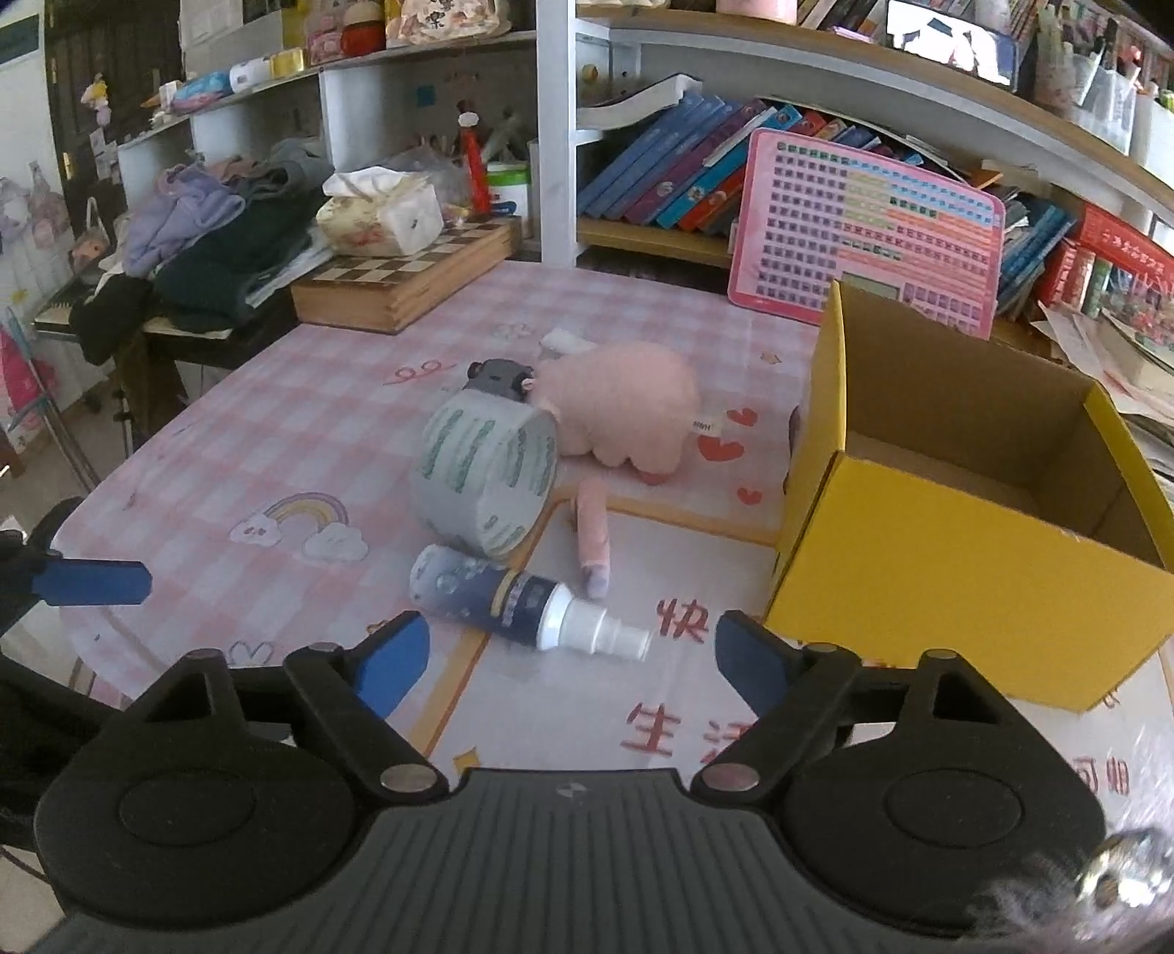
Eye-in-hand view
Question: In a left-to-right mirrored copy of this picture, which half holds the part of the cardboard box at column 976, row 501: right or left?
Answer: left

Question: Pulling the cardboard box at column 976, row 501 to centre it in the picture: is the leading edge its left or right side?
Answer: left

